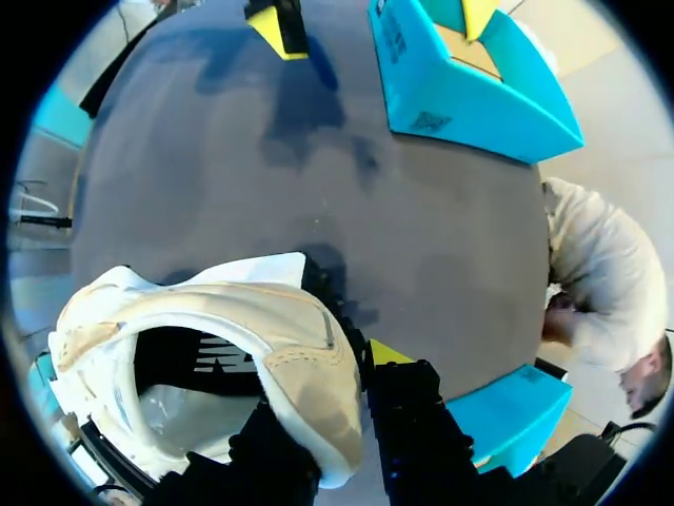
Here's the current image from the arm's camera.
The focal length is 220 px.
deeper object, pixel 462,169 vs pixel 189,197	Pixel 462,169
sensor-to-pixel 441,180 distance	26.5 centimeters
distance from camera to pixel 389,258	25.8 centimeters
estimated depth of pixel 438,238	26.8 centimeters
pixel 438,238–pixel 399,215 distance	6.0 centimeters
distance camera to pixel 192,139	20.7 centimeters
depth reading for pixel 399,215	25.7 centimeters
